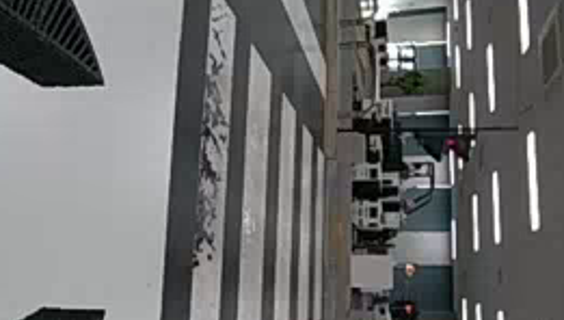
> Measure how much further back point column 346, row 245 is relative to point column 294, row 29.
About 8.6 feet.
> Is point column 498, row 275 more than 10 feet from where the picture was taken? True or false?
True.
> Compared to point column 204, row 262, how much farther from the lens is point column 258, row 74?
About 3.5 feet.
